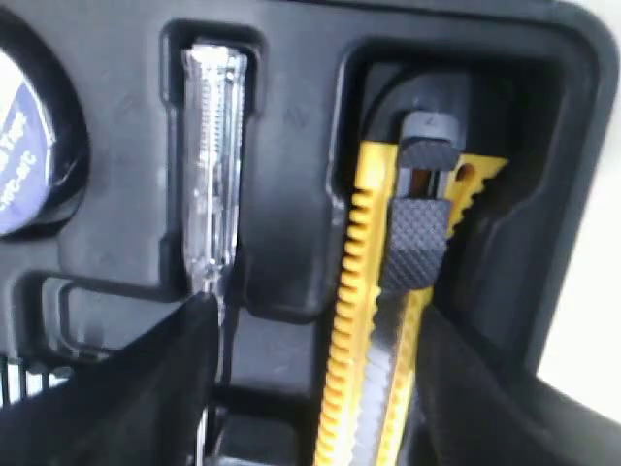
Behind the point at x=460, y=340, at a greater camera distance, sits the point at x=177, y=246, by 2 centimeters.
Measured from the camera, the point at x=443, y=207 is 11 centimeters away.
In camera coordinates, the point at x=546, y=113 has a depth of 10 centimeters.
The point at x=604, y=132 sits 9 centimeters from the camera.
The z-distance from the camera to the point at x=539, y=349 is 11 centimeters.
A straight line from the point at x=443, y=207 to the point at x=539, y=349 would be 4 centimeters long.
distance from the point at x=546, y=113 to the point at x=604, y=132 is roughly 1 centimeter
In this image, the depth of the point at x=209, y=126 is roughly 11 centimeters.
